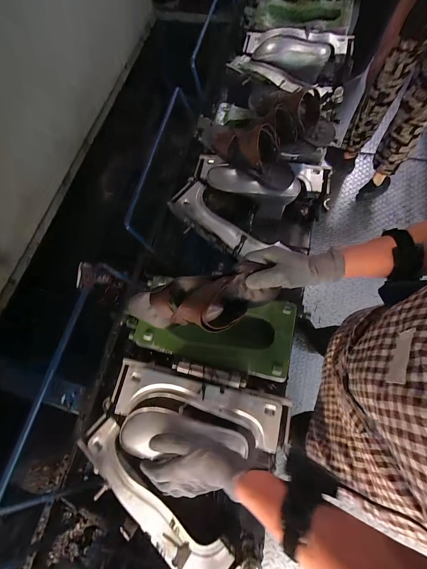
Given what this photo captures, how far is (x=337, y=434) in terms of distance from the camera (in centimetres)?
48.4

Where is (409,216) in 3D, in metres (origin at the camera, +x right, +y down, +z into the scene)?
(1.293, -0.444, 1.616)

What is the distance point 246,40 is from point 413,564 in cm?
144.0

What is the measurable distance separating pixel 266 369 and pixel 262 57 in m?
1.084

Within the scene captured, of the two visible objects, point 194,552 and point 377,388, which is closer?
point 377,388

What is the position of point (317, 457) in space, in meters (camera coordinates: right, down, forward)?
(0.241, 0.405, 0.538)

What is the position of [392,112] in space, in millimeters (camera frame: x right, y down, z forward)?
(1187, -1131, 1656)

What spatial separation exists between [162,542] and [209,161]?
0.892 m

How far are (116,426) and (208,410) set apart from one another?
198 mm

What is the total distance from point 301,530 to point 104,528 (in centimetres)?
55.1

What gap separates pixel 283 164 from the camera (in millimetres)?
669

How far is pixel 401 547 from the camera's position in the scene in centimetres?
25.6

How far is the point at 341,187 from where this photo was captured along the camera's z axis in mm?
1776

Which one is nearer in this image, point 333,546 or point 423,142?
point 333,546

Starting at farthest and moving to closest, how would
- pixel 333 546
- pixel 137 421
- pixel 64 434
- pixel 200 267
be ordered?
pixel 64 434, pixel 200 267, pixel 137 421, pixel 333 546

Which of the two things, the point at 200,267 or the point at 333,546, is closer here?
the point at 333,546

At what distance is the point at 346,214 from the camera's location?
1.636 m

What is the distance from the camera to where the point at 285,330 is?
0.526 metres

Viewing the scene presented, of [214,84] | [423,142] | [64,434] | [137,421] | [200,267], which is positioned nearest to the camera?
[137,421]

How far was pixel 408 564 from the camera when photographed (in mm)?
242

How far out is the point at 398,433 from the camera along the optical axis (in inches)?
8.98

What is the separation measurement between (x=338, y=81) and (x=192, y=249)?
1.102 m

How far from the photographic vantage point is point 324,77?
105.5 centimetres
